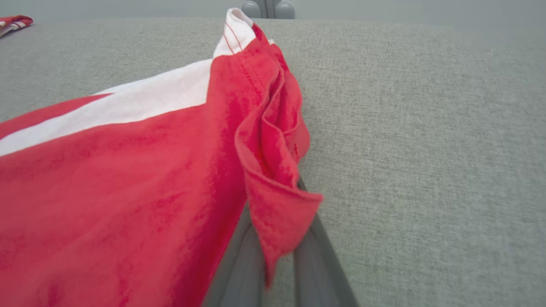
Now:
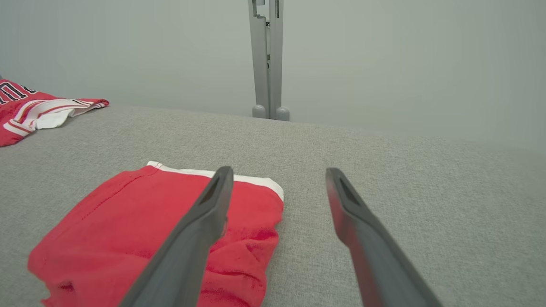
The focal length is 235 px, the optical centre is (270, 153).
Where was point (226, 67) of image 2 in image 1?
out of view
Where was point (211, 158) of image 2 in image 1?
hidden
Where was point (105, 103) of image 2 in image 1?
[26, 22]
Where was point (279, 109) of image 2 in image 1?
[279, 5]
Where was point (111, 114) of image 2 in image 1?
[28, 36]
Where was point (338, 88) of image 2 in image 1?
out of view
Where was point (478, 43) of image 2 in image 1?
out of view
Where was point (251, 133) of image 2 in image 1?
[205, 44]
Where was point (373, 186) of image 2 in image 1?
[416, 140]
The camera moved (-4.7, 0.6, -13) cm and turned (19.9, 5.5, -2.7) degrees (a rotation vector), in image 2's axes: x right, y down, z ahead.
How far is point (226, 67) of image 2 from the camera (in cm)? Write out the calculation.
In image 1: out of view, so can't triangulate
Depth by eye ≈ 63.4 cm
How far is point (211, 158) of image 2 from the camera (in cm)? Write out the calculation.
In image 1: hidden, so can't triangulate
Depth by eye ≈ 29.9 cm
